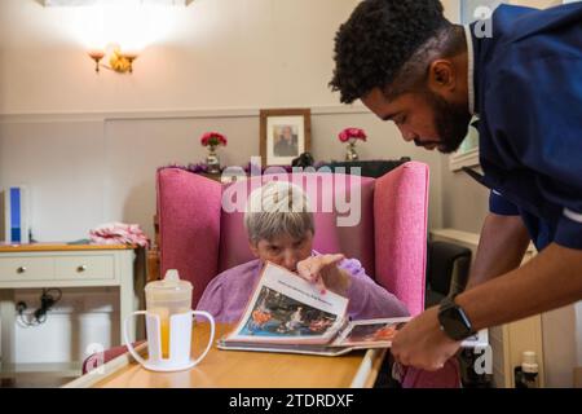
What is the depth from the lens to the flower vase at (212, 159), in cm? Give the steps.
Edge pixels: (210, 145), (214, 174)
Real size across the line of sight: about 14.9 cm
Size in the image = sqrt((214 - 210)^2 + (174 - 145)^2) = 29 px
Focal length: about 510 px
Distance from the camera = focal length * real size / size in the image = 510 * 14.9 / 29 = 262.0 cm
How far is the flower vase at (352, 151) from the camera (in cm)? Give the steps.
Edge pixels: (352, 141), (352, 161)
Real size across the line of sight: about 10.5 cm
Size in the image = 161 - 141 = 20 px
Distance from the camera = focal length * real size / size in the image = 510 * 10.5 / 20 = 267.8 cm
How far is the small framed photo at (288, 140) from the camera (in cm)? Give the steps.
Edge pixels: (285, 108), (285, 165)
Real size across the line of sight: about 31.0 cm
Size in the image = 165 - 108 = 57 px
Distance from the camera = focal length * real size / size in the image = 510 * 31.0 / 57 = 277.4 cm
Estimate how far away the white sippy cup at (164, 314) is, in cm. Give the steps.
Edge pixels: (170, 268), (170, 371)
Real size across the line of sight: about 15.0 cm
Size in the image = 371 - 268 = 103 px
Distance from the camera = focal length * real size / size in the image = 510 * 15.0 / 103 = 74.3 cm
